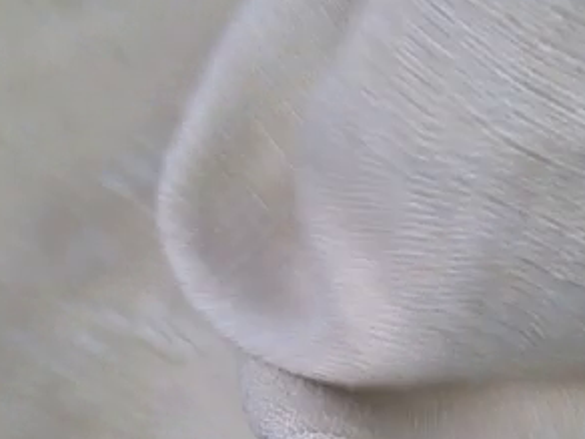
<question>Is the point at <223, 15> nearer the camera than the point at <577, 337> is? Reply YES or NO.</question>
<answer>NO</answer>
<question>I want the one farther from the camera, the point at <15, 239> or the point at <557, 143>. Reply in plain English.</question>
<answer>Between the point at <15, 239> and the point at <557, 143>, the object deeper in the scene is the point at <15, 239>.</answer>
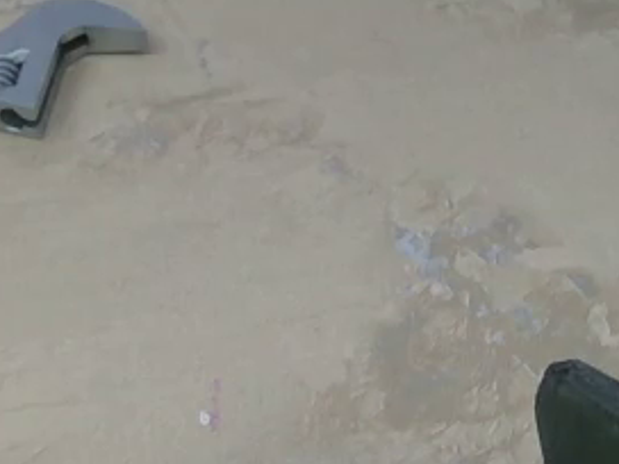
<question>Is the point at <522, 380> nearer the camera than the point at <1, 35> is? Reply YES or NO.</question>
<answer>YES</answer>
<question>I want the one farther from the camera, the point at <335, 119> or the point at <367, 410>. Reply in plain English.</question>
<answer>Between the point at <335, 119> and the point at <367, 410>, the object deeper in the scene is the point at <335, 119>.</answer>
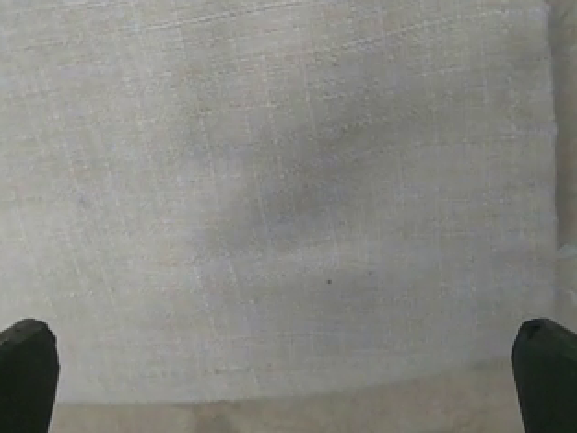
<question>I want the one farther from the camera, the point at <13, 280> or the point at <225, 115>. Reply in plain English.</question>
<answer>Between the point at <13, 280> and the point at <225, 115>, the object deeper in the scene is the point at <13, 280>.</answer>
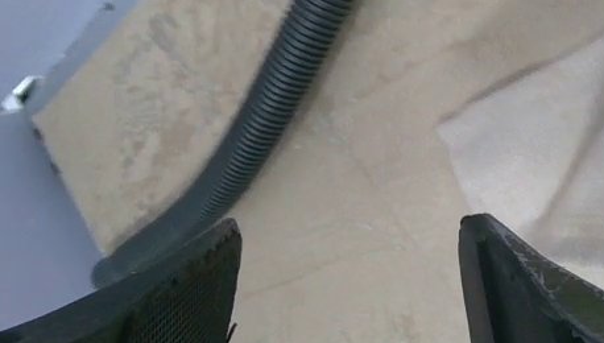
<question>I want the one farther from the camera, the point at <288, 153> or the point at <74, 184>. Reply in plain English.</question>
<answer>Between the point at <288, 153> and the point at <74, 184>, the object deeper in the scene is the point at <74, 184>.</answer>
